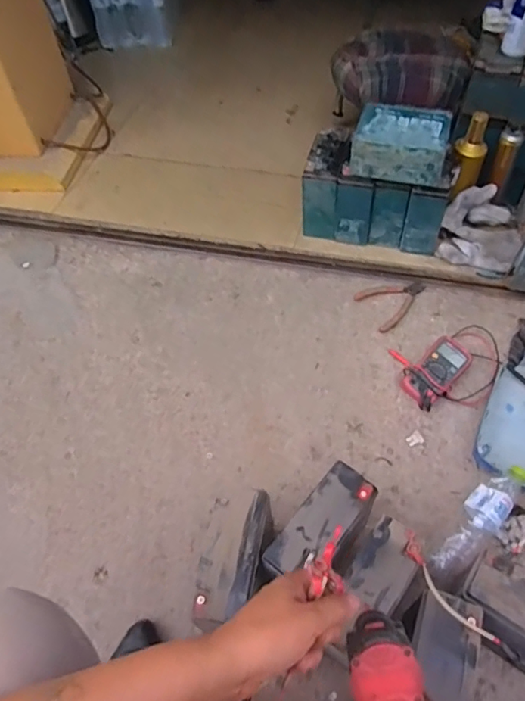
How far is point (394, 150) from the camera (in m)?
0.961
